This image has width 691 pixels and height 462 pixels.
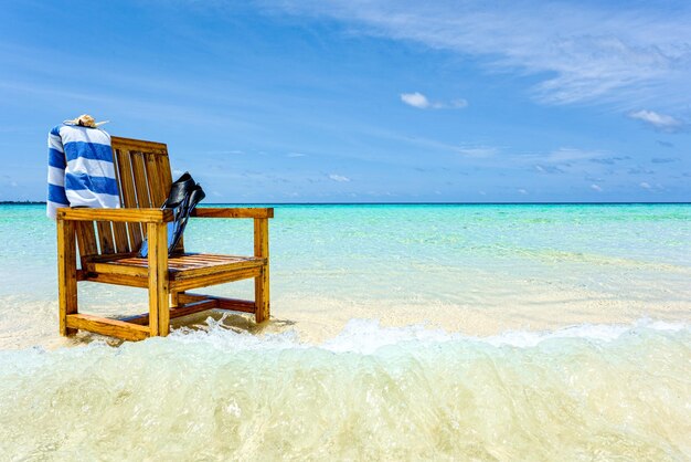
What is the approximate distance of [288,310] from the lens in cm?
418

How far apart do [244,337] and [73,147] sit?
1794mm

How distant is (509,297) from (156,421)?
3.48 metres

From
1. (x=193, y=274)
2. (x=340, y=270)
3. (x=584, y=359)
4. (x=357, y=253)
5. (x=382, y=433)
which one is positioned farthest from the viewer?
(x=357, y=253)

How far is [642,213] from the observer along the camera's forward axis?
1303 inches

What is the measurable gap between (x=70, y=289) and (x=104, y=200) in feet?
2.10

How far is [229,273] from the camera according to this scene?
3289 mm

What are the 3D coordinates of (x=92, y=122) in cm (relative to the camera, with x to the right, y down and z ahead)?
(-181, -78, 354)

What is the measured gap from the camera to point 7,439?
191 centimetres

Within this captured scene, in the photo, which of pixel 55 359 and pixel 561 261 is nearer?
pixel 55 359

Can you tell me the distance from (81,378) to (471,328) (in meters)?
2.52

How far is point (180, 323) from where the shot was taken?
12.3 feet

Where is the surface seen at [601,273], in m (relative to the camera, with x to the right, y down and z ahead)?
(3.12, 0.52, 6.03)

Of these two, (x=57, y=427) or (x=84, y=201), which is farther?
(x=84, y=201)

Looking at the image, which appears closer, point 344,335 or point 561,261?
point 344,335

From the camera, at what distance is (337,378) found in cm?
222

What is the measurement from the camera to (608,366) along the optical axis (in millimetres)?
2445

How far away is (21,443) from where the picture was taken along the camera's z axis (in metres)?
1.88

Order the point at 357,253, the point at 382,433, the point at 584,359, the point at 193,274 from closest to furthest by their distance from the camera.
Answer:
the point at 382,433, the point at 584,359, the point at 193,274, the point at 357,253

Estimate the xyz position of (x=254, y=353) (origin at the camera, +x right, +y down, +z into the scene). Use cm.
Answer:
(-46, 62, 251)

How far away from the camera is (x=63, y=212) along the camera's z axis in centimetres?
330

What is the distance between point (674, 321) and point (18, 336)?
4.79 m

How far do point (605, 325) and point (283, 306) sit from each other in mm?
2529
